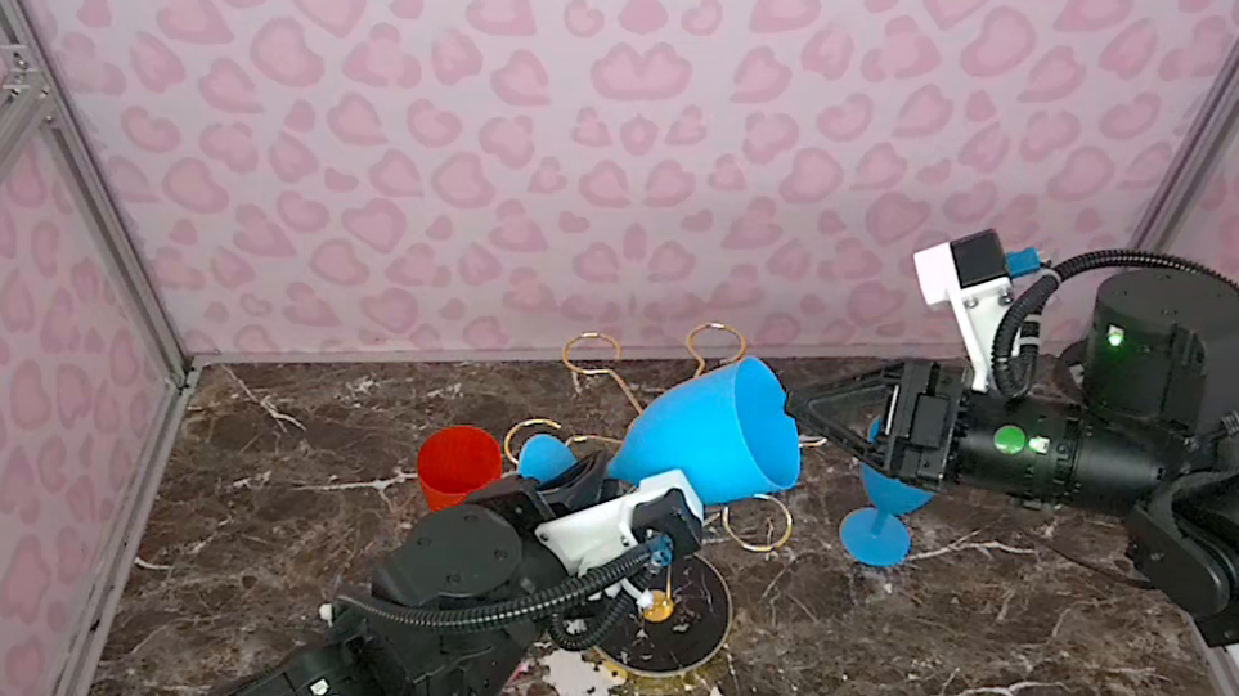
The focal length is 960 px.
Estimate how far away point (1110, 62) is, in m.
0.97
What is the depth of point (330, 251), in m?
1.15
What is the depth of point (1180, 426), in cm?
44.3
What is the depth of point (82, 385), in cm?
107.2
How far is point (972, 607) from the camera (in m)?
1.00
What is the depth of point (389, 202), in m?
1.10
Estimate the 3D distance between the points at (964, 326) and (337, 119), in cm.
73.3
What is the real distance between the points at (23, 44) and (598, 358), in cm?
69.1
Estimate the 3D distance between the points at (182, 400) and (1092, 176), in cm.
112.0
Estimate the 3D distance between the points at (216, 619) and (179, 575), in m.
0.08
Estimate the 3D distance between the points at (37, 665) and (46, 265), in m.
0.41
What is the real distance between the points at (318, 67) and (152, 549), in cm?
54.3
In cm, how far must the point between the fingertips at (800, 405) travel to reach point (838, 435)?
5.2
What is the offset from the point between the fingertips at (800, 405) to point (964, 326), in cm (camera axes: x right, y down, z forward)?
7.7, -4.2, -6.1
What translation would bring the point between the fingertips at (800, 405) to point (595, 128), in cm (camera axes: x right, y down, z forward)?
-12.3, -31.0, 43.2
